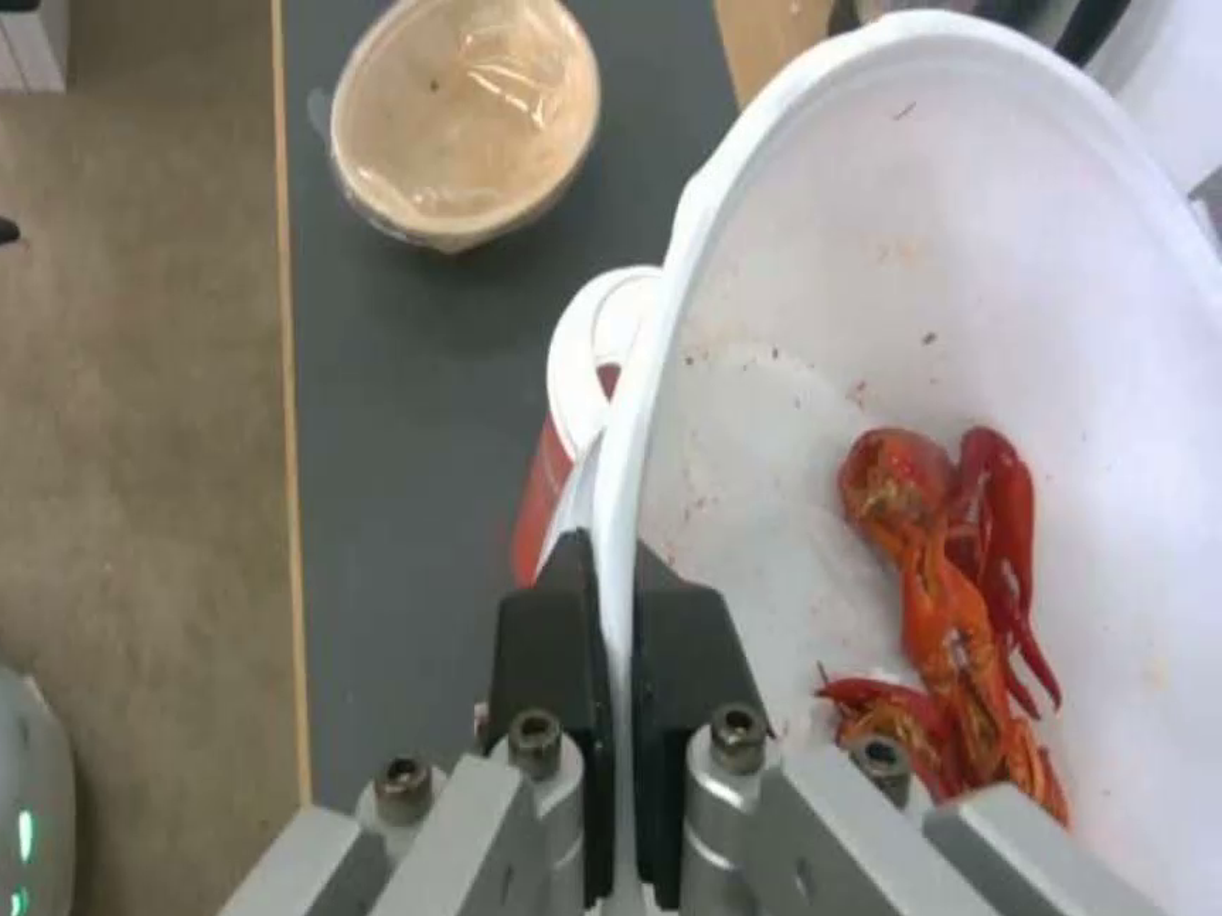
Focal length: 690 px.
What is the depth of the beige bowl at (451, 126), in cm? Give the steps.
Physical size ≈ 18.3 cm
Edge pixels: (332, 126), (596, 126)
Size in pixels = 596 - 332 = 264 px
Depth = focal length · physical size / size in pixels = 690 · 18.3 / 264 = 47.8 cm
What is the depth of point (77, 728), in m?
1.06
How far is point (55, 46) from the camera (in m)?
1.33
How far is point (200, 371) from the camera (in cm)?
126.1
